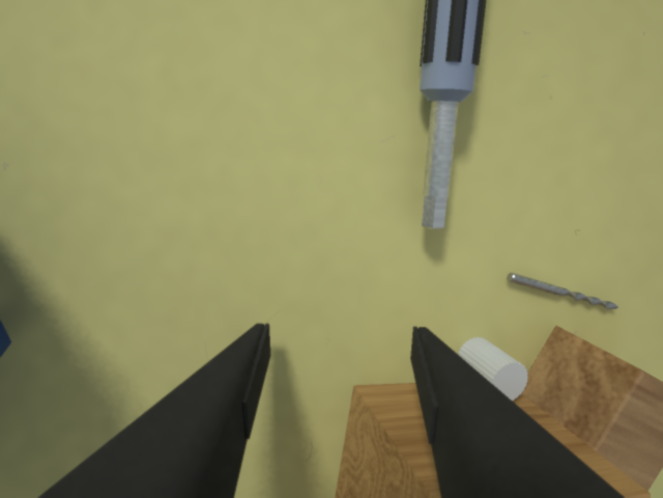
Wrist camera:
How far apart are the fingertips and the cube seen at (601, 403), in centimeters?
9.4 centimetres
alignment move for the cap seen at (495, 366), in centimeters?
right 5.2 centimetres / down 1.9 centimetres
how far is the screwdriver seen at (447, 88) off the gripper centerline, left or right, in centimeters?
right 2.9 centimetres
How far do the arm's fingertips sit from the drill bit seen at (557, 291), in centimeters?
9.3 centimetres
